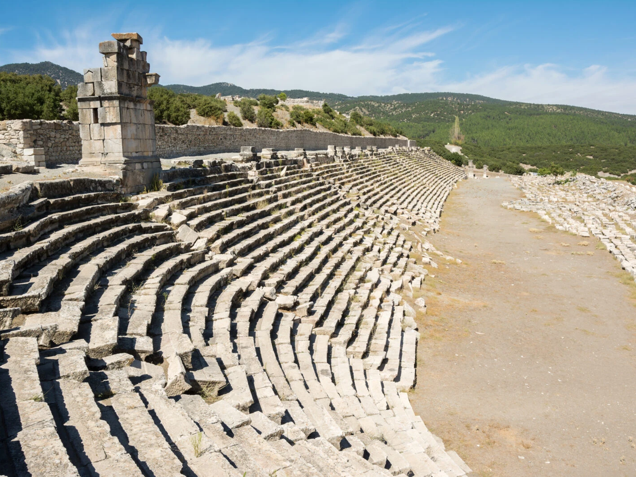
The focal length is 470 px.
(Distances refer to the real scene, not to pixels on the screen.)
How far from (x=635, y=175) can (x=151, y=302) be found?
64.2m

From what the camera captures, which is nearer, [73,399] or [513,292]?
[73,399]

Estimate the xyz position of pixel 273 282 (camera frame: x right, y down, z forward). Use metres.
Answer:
(-0.76, 0.75, 8.16)

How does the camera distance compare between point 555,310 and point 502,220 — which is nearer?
point 555,310

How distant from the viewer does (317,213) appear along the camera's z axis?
13848mm

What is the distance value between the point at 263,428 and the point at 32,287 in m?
2.76

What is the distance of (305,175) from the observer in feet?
55.1

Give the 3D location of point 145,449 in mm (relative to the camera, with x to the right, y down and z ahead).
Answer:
(-1093, 1335, 3033)

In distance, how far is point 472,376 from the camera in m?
7.38

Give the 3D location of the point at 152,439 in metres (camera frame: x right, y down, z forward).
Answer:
(-1.08, 1.31, 3.13)

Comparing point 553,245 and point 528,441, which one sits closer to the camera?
point 528,441

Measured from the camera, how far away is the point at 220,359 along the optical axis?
16.6 feet

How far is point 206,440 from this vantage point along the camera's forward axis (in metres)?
3.25

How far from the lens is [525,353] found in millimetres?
8262

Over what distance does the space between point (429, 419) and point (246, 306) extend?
2965mm

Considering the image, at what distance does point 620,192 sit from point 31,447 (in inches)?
1343

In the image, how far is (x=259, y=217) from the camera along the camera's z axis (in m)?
11.3

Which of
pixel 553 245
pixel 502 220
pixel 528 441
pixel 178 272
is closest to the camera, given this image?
pixel 528 441

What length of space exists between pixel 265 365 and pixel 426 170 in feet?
103

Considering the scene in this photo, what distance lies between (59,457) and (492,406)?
5606 mm

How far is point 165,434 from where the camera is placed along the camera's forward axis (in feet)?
10.9

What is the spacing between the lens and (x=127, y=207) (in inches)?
342

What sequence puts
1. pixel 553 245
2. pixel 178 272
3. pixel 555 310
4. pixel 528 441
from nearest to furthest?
pixel 528 441
pixel 178 272
pixel 555 310
pixel 553 245
